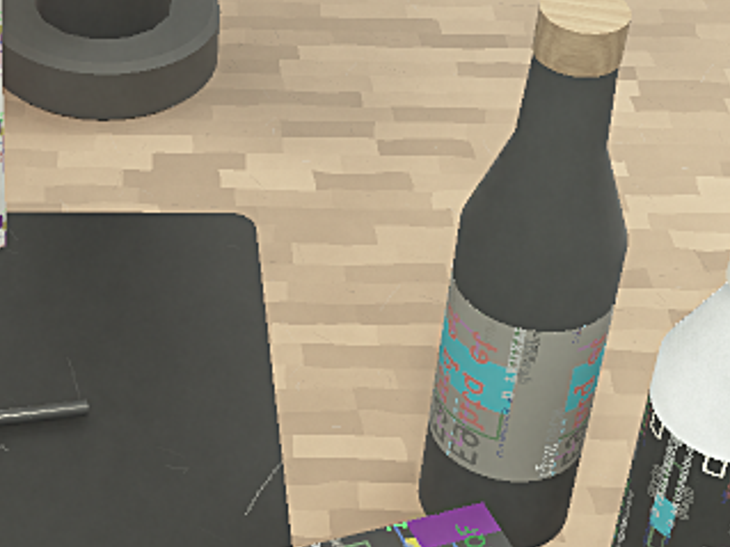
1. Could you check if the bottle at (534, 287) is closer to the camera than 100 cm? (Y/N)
Y
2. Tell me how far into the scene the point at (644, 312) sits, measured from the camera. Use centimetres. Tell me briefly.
The depth is 91.5 cm.
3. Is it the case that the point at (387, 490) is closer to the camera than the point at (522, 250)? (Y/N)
N
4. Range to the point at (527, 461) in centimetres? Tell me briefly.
Roughly 76.1 cm.
